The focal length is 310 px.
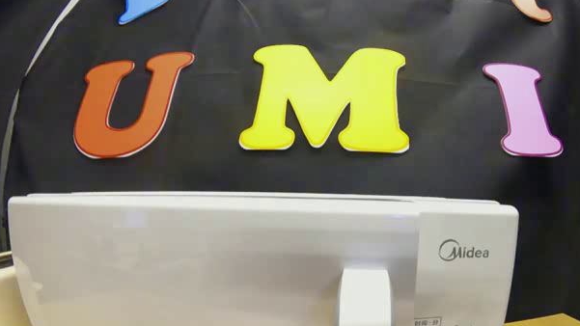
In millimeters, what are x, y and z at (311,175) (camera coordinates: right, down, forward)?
(41, 27, 602)

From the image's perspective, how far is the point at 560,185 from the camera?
503 mm

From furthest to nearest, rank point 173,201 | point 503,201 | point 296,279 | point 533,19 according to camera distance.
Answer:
point 533,19
point 503,201
point 173,201
point 296,279

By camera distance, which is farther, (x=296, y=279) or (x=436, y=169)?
(x=436, y=169)

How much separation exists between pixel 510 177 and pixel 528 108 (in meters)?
0.208

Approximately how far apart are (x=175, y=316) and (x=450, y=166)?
22.99 inches

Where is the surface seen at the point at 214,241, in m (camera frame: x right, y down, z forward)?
(-0.036, 0.039, 0.134)

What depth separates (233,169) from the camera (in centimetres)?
60.9

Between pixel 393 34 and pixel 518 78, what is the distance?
32.4 cm

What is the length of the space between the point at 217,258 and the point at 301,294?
43mm

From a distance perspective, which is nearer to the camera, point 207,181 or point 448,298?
point 448,298

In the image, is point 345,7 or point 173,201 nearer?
point 173,201

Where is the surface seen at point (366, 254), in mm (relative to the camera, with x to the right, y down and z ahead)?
(32, 43, 121)

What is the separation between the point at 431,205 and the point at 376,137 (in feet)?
1.566

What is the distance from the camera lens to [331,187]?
59.2 centimetres

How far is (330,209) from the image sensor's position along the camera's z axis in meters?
0.128

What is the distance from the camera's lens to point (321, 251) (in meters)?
0.125

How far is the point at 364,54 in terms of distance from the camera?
2.135ft

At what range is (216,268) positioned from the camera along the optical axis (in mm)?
132

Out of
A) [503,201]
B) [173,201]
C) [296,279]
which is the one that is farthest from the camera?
[503,201]

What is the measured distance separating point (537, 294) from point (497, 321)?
1.868ft

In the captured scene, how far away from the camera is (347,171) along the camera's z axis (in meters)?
0.599

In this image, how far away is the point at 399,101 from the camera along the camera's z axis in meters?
0.617
